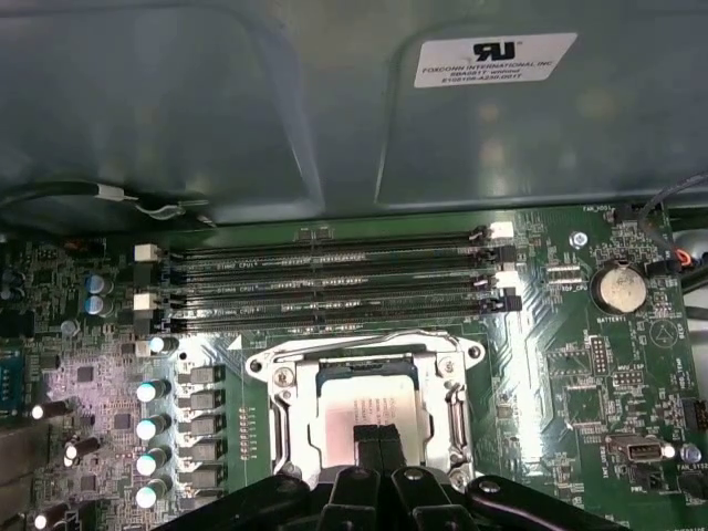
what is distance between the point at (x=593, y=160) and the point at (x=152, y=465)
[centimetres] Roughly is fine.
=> 20 centimetres
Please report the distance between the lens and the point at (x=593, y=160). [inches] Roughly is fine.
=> 6 inches
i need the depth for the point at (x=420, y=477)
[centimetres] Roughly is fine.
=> 11 centimetres
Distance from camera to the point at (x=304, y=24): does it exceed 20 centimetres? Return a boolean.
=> False
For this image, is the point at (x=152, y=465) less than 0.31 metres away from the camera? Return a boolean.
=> True
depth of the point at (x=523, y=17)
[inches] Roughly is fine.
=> 3 inches
